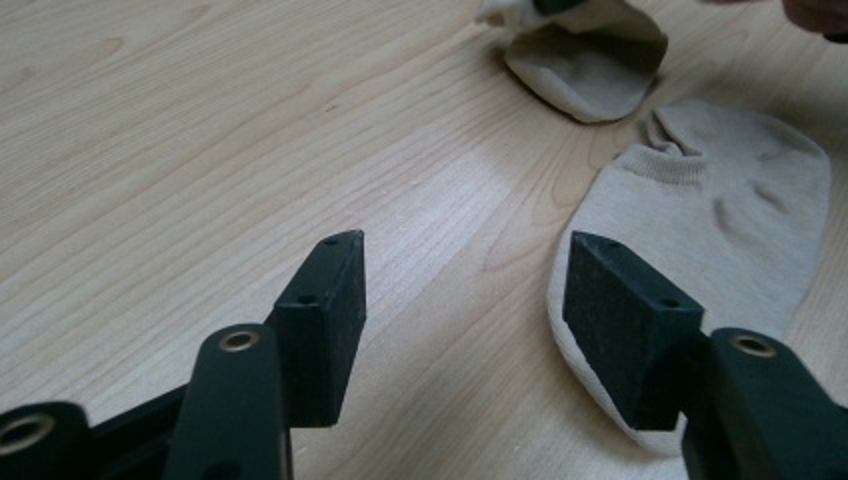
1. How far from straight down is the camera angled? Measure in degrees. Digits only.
34
